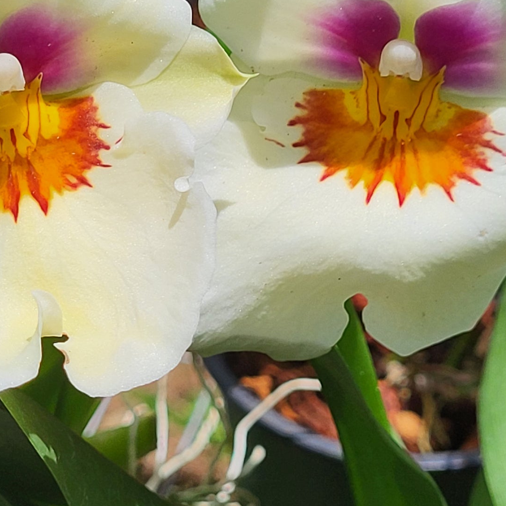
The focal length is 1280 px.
> Give the depth of the pot rim @ (318, 440) relative to the camera.
365 mm
